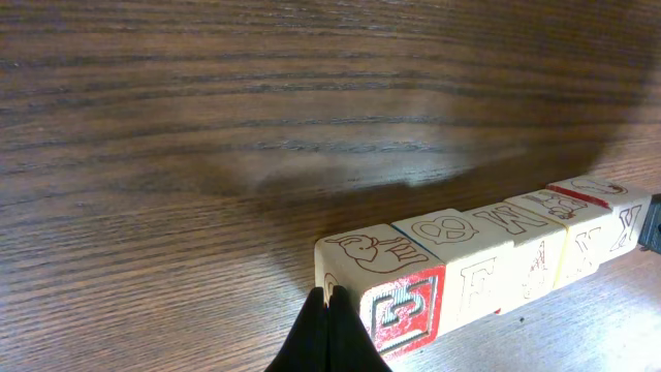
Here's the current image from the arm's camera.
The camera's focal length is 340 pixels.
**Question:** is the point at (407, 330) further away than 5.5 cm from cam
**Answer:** yes

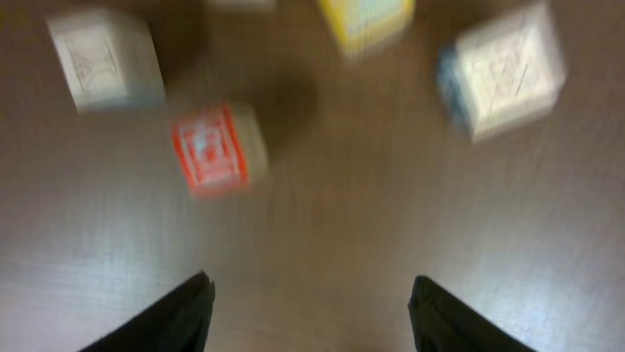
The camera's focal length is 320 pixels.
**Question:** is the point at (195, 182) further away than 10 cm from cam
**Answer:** yes

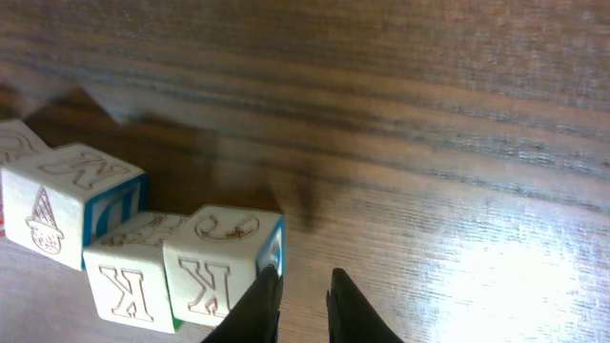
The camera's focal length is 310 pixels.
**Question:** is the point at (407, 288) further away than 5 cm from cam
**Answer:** yes

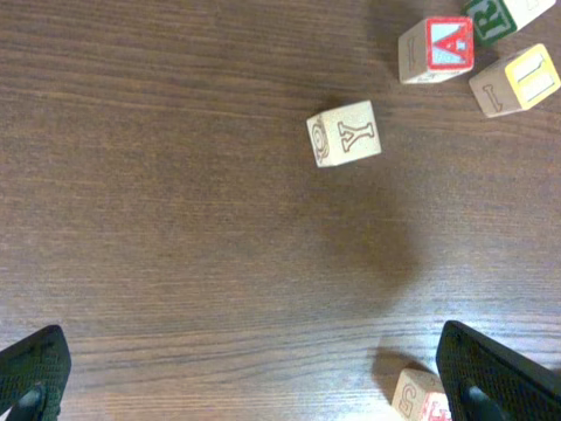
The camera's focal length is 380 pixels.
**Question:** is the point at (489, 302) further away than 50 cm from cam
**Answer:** no

